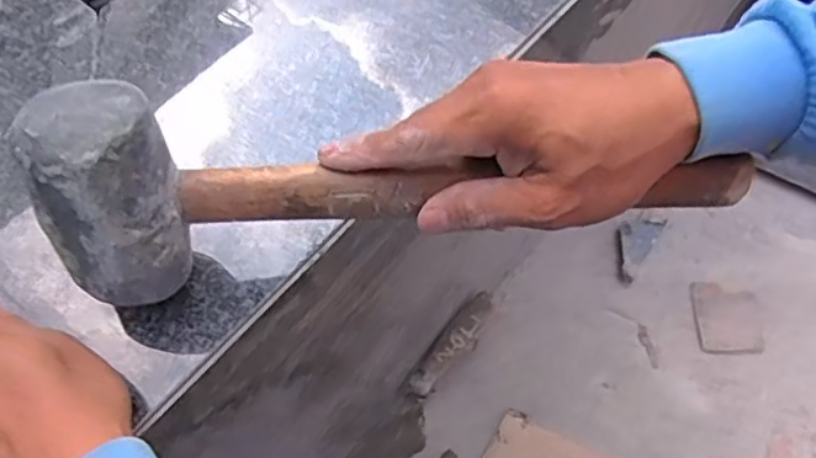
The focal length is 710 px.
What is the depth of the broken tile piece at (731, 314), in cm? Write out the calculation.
Edge pixels: (692, 318), (761, 318)
Actual span ≈ 8.0 cm
Apparent span = 761 - 692 = 69 px
Distance from the camera = focal length × actual span / apparent span = 710 × 8.0 / 69 = 82.3 cm
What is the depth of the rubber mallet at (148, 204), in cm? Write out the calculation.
Edge pixels: (19, 111), (740, 200)
Actual span ≈ 34.2 cm
Apparent span = √((740 - 19)² + (200 - 111)²) = 726 px
Distance from the camera = focal length × actual span / apparent span = 710 × 34.2 / 726 = 33.4 cm
